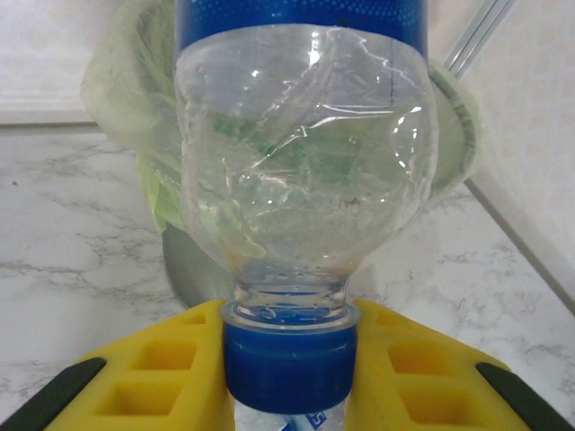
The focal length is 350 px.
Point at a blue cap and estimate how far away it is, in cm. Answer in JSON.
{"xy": [288, 372], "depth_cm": 6.7}
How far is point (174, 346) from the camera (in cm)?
6.9
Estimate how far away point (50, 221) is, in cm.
42.9
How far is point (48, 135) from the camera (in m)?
0.51
